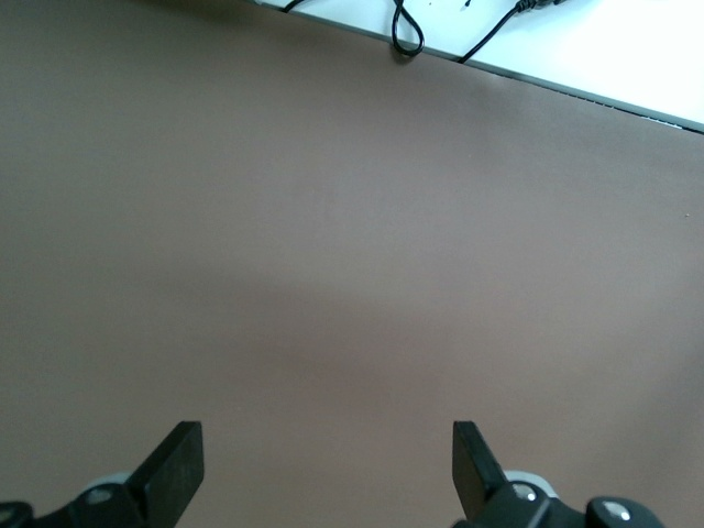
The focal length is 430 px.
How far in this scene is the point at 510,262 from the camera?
1.817ft

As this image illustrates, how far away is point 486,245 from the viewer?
0.553 meters

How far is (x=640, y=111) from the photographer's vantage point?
57.4 cm

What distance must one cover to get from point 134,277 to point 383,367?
340 mm

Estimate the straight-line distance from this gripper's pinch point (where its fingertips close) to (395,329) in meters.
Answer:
0.394

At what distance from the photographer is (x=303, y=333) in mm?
550

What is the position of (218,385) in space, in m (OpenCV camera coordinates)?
(-0.177, 0.151, 0.549)

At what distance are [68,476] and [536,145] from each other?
74.6 cm

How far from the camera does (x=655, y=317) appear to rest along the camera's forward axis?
1.842ft

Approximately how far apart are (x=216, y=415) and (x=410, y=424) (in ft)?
0.833

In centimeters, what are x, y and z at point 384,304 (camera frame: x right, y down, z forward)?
(3.7, 4.6, 55.0)

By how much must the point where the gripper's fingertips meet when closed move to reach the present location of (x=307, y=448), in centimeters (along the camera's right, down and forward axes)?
(-5.2, 17.3, 39.2)

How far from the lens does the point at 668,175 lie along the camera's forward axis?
55.8cm

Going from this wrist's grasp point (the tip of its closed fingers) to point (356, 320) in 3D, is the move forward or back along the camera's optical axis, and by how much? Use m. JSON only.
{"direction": "forward", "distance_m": 0.386}

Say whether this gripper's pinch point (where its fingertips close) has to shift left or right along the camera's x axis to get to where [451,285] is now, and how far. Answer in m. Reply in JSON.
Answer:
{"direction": "right", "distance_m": 0.135}

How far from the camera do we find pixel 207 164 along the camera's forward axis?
541 mm

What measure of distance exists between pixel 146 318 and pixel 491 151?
494 mm

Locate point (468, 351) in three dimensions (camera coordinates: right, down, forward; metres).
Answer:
(0.147, 0.108, 0.555)

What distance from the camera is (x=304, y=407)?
554mm

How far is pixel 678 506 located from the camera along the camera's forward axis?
1.870 ft

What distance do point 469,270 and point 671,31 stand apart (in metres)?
0.423

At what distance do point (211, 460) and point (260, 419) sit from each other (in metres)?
0.083

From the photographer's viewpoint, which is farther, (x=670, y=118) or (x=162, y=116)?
(x=670, y=118)
